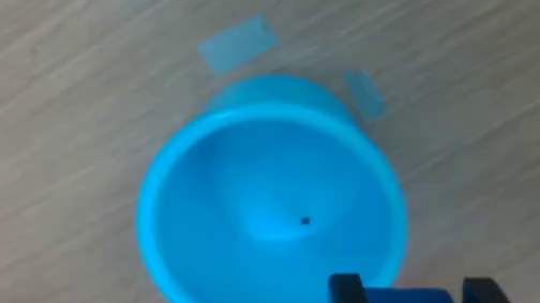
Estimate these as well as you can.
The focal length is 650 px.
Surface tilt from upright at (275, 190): 88°
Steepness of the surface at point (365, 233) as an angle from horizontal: 87°
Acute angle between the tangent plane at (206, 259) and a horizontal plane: 83°
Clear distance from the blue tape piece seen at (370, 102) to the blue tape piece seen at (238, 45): 34mm
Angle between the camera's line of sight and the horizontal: 68°
